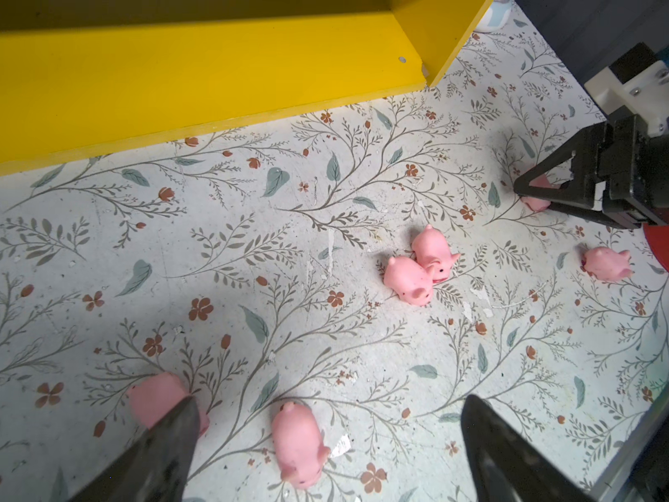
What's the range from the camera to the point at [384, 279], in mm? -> 253 mm.
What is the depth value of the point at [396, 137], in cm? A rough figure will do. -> 32 cm.
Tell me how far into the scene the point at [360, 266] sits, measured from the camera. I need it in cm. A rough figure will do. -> 26 cm.
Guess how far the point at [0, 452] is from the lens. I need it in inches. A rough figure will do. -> 6 in.
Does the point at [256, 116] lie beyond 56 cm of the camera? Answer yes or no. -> No.
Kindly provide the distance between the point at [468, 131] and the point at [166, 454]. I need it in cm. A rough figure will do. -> 40 cm.
